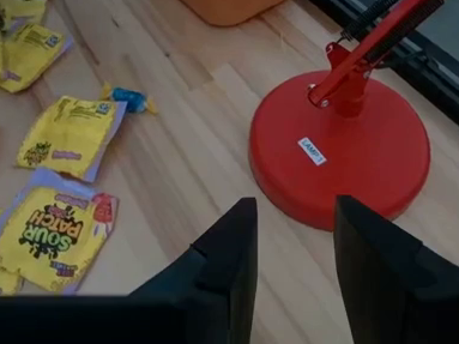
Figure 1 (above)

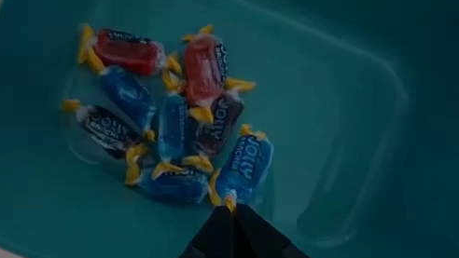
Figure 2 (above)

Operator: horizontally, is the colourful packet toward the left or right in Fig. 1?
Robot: left
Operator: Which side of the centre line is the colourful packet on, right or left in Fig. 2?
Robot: left
